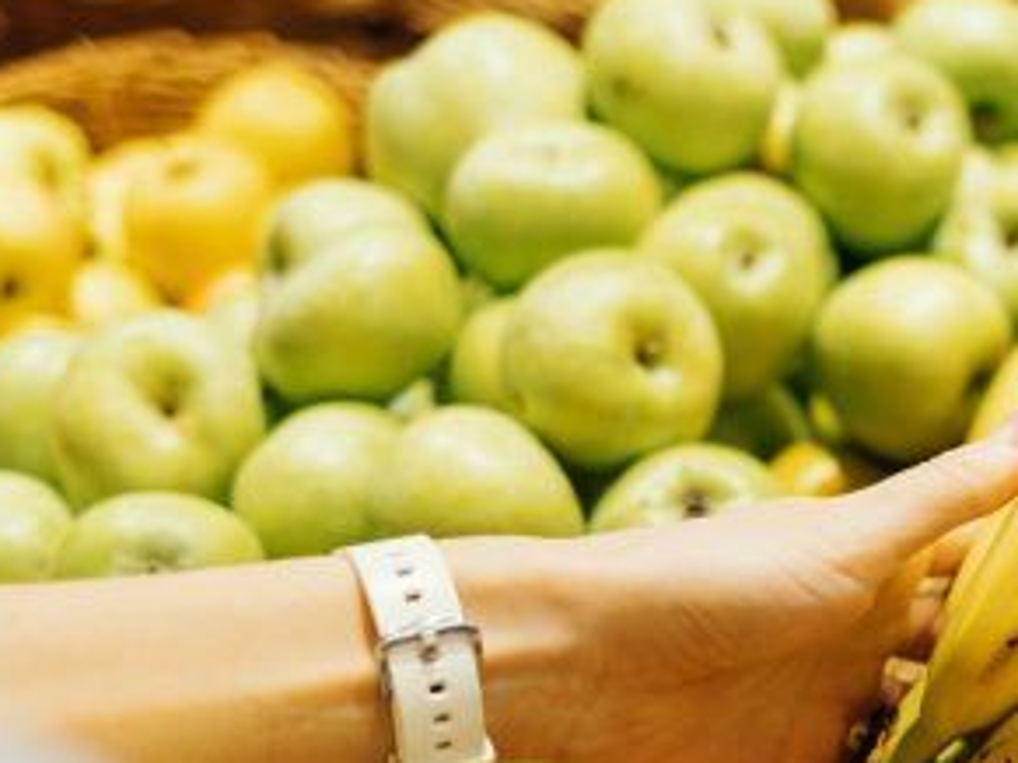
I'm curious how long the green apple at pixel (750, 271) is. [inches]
~2.6 inches

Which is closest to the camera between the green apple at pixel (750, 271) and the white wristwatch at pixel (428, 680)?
the white wristwatch

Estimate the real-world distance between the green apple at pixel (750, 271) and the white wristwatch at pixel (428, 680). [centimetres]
~29.4 centimetres

